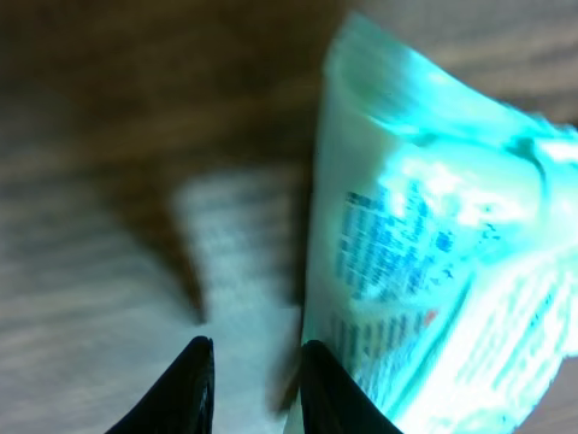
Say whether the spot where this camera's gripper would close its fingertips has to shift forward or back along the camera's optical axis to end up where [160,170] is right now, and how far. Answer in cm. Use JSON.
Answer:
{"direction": "back", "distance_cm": 1.8}

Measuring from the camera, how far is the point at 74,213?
77 millimetres

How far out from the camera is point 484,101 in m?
0.081

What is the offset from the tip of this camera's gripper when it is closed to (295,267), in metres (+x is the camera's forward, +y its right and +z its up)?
(0.003, 0.009, 0.022)

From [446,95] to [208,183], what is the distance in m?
0.050

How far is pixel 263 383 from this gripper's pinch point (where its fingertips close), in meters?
0.032

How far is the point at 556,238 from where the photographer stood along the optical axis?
94mm

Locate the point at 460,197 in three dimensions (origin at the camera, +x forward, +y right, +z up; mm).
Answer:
(81, 34, 4)

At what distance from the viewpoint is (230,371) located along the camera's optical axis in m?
0.115

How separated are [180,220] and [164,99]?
0.026 m

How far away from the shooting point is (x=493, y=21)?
0.249ft

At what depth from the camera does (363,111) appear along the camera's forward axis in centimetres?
7.4

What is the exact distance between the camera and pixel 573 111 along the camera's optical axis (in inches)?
3.60

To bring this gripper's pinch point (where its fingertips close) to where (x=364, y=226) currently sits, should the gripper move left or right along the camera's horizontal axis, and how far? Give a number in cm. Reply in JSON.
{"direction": "right", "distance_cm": 2.3}

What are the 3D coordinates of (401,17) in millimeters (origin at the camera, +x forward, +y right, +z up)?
(72, 20, 36)

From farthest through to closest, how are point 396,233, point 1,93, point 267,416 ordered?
point 267,416 → point 396,233 → point 1,93

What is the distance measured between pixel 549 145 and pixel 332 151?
48 mm

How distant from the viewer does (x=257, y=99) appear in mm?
73

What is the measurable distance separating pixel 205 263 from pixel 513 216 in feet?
0.226

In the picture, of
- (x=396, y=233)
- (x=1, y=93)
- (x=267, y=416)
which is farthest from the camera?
(x=267, y=416)

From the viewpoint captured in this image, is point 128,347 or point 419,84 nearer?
point 419,84

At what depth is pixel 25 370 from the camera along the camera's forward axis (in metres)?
0.097

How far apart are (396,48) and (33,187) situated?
0.242 feet

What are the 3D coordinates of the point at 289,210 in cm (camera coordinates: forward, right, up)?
(8.9, 0.0, 0.1)

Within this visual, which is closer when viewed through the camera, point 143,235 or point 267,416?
point 143,235

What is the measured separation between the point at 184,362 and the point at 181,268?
2.2 cm
